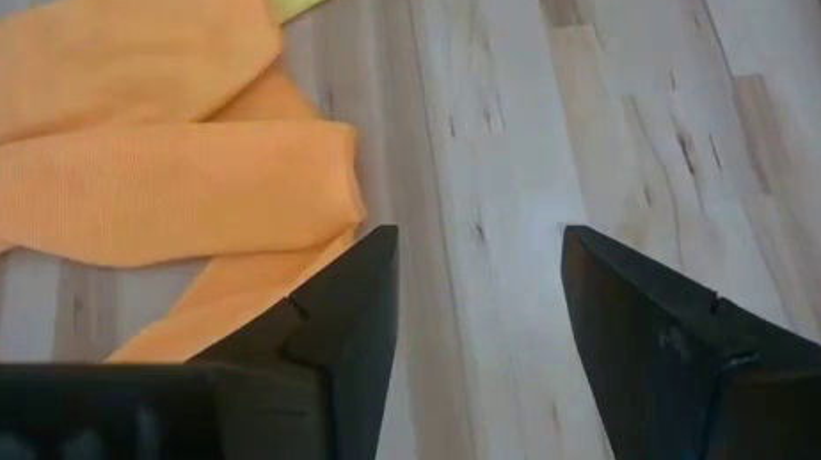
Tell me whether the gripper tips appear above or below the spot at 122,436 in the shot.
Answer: above
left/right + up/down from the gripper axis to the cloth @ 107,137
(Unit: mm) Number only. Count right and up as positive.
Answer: [-223, -72]
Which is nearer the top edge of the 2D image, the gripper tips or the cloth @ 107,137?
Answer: the cloth @ 107,137
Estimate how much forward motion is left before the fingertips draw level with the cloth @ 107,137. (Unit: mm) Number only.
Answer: 263
